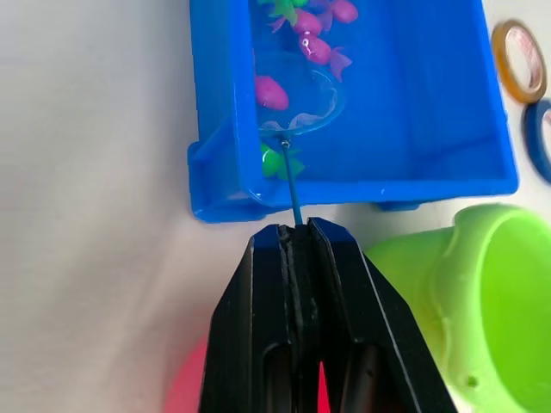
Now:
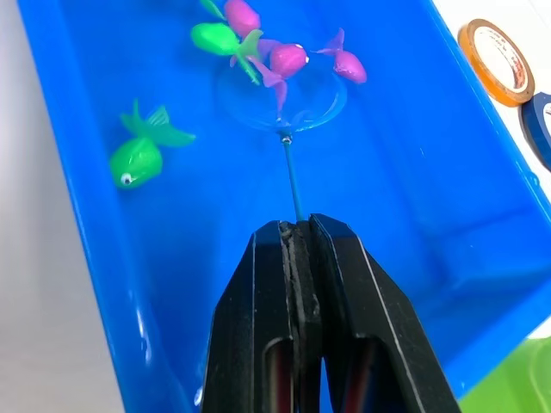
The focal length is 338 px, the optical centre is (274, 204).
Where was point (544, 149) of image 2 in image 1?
[532, 145]
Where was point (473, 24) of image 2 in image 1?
[509, 23]
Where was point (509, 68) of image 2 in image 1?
[528, 69]
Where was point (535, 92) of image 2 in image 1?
[543, 96]
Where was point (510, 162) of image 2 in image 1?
[493, 108]
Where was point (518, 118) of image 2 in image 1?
[521, 113]
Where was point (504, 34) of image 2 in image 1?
[533, 40]
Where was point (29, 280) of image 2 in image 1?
[128, 78]
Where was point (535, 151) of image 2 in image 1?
[525, 146]
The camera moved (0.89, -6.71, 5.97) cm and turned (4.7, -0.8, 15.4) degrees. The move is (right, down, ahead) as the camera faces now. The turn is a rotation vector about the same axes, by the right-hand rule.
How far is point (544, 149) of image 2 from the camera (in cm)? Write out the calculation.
In image 1: (532, 145)
Lens distortion: small
With the camera's turn undone = (532, 145) rotated by (-4.7, 0.8, -15.4) degrees = (513, 106)
Parallax in y = 106 − 149 = -43 px
Pixels from centre = 106 − 204 = -98 px
Depth = (focal length × move down − pixels from centre × move ahead) ÷ parallax = (338 × (-6.71) − (-98) × 5.97) ÷ (-43) = (-2267.98 − (-585.06)) ÷ (-43) = -1682.92 ÷ (-43) = 39.1 cm
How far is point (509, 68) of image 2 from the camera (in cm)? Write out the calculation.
In image 1: (528, 69)
Lens distortion: small
With the camera's turn undone = (528, 69) rotated by (-4.7, 0.8, -15.4) degrees = (486, 38)
Parallax in y = 38 − 68 = -30 px
Pixels from centre = 38 − 204 = -166 px
Depth = (focal length × move down − pixels from centre × move ahead) ÷ parallax = (338 × (-6.71) − (-166) × 5.97) ÷ (-30) = (-2267.98 − (-991.02)) ÷ (-30) = -1276.96 ÷ (-30) = 42.6 cm
